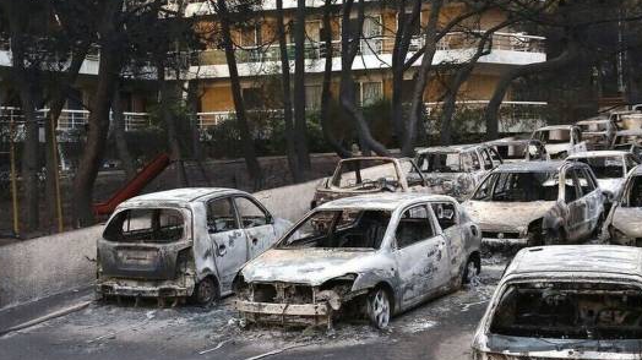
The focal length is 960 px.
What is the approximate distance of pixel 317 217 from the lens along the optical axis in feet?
39.9

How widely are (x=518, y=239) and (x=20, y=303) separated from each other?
7476 millimetres

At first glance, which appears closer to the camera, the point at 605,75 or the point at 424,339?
the point at 424,339

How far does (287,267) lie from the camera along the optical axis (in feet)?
35.3

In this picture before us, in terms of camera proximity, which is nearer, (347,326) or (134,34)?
(347,326)

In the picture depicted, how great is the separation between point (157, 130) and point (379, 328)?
89.7ft

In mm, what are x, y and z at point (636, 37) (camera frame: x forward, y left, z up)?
(10814, -3513, 1588)

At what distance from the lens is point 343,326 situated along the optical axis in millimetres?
10837

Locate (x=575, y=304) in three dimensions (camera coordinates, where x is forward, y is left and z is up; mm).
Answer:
(8000, -2115, -1035)

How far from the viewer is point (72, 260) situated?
14.5 m

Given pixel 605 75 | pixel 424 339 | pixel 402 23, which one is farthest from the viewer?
pixel 402 23

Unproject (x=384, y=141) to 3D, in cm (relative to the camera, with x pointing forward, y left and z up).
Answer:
(3957, -259, 158)

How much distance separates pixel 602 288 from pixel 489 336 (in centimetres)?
94

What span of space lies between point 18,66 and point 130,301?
31.0ft

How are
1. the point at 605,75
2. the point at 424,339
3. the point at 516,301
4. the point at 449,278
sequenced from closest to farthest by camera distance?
1. the point at 516,301
2. the point at 424,339
3. the point at 449,278
4. the point at 605,75

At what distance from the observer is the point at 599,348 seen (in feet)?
22.8

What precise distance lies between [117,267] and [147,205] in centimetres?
91

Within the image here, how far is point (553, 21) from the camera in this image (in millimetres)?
8612

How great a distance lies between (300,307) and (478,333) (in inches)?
134

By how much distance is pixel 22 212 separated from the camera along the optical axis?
74.2 feet

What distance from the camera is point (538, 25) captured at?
882 cm

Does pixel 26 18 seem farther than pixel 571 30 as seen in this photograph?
Yes

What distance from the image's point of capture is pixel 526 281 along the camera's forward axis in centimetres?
742
